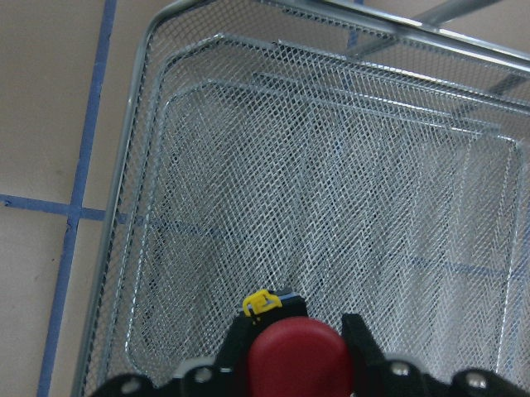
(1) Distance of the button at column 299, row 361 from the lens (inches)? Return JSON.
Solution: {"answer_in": 5.1}
